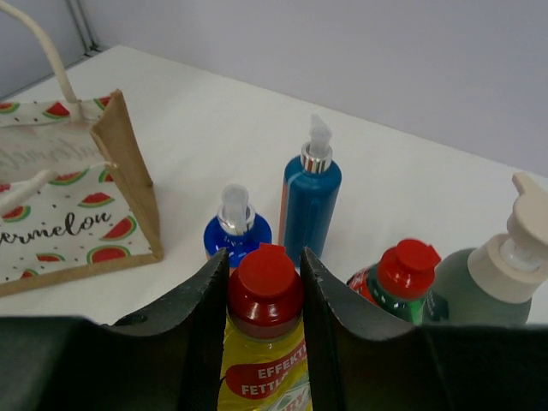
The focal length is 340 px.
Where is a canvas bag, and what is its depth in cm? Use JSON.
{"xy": [79, 209], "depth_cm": 31.2}
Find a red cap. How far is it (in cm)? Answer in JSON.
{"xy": [406, 265], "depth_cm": 17.9}
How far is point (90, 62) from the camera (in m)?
0.722
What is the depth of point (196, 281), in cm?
10.3
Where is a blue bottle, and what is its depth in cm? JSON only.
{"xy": [236, 229], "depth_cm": 24.9}
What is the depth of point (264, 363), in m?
0.127
